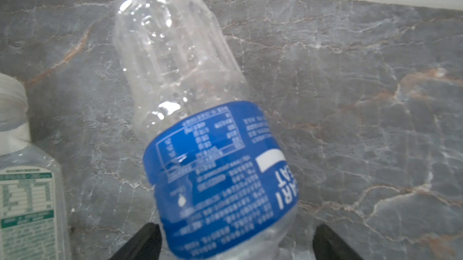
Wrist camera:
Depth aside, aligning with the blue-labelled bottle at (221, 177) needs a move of 0.2 inches left and 1.6 inches up.
